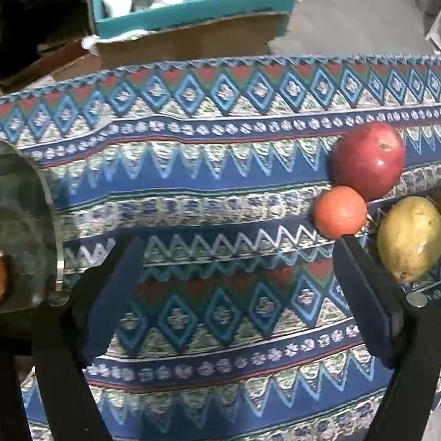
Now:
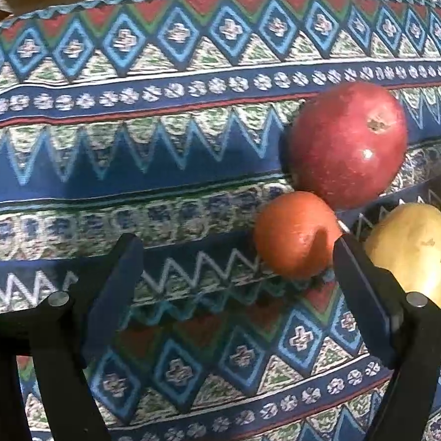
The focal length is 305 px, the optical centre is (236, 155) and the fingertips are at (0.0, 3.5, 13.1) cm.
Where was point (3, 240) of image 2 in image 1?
[147, 214]
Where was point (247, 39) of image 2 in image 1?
[304, 96]
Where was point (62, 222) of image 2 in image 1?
[193, 203]
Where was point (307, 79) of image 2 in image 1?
[342, 122]
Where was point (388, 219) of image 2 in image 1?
[395, 208]
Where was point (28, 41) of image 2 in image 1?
[156, 85]
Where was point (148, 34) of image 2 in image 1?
[240, 89]
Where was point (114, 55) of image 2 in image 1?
[219, 101]
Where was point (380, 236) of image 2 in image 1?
[389, 221]
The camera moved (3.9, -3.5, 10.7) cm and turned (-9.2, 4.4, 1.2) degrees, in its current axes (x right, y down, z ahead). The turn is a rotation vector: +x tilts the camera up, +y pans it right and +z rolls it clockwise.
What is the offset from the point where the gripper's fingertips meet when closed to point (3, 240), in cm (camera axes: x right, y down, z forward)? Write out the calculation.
Same point in image 1: (147, 214)
Lens distortion: too large to triangulate
Depth ≈ 12.5 cm
Right of the camera ≈ -12.6 cm
Down from the camera ≈ 4.6 cm
Offset = (right, down, depth) - fingertips = (-12.6, 4.6, 12.5) - (0.0, 3.5, 13.1) = (-12.6, 1.1, -0.6) cm
If I closed now, would that point be between the fingertips? no
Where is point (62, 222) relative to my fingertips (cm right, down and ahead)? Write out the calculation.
Same point in image 1: (193, 203)
Lens distortion: too large to triangulate
Depth ≈ 14.1 cm
Right of the camera ≈ -9.3 cm
Down from the camera ≈ 3.6 cm
Offset = (right, down, depth) - fingertips = (-9.3, 3.6, 14.1) - (0.0, 3.5, 13.1) = (-9.3, 0.1, 1.0) cm
If I closed now, would that point be between the fingertips? no
